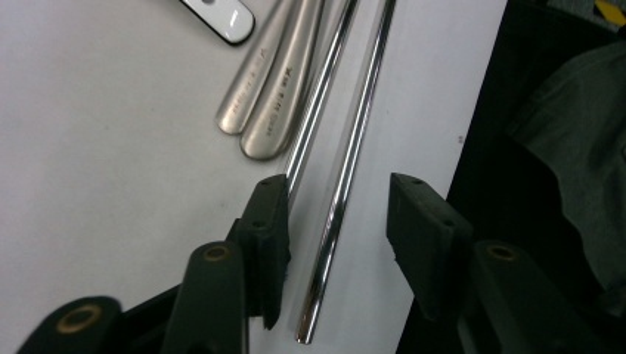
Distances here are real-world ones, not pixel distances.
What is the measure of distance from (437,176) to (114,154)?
137 millimetres

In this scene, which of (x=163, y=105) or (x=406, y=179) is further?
(x=163, y=105)

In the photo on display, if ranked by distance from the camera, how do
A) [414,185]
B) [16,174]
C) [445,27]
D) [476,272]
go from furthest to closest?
1. [445,27]
2. [16,174]
3. [414,185]
4. [476,272]

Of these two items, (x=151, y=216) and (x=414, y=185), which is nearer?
(x=414, y=185)

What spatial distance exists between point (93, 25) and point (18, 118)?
0.049 m

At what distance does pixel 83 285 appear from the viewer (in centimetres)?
12.5

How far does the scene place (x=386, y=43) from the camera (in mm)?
146

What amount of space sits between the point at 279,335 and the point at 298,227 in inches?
1.74

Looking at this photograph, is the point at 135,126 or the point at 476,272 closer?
the point at 476,272

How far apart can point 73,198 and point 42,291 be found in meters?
0.037

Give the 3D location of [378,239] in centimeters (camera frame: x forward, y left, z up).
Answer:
(13.7, -2.8, -2.7)

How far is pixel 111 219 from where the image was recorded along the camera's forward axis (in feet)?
0.421

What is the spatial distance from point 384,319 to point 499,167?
13.6 centimetres

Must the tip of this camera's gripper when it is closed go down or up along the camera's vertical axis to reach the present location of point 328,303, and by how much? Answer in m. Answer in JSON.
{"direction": "down", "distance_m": 0.045}

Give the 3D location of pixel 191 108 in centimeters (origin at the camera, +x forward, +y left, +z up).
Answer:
(13.6, 5.2, 2.9)

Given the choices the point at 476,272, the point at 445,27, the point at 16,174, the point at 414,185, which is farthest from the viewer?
the point at 445,27

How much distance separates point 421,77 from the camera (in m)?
0.146

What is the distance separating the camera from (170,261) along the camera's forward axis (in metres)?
0.129

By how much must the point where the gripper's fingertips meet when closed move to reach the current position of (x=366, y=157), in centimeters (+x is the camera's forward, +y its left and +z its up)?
(2.7, -1.4, 1.6)

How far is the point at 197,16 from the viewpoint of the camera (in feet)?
0.456

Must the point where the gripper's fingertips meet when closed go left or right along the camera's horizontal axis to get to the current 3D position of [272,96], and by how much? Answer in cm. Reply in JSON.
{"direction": "left", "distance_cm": 2.7}

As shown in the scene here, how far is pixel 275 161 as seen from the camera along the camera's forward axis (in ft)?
0.448

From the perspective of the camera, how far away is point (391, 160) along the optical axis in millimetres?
141

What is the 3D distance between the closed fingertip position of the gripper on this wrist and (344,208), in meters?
0.024

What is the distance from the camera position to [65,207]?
0.127 m

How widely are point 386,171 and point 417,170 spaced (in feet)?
0.046

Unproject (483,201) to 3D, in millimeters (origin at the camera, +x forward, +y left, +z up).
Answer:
(207, -110, -16)
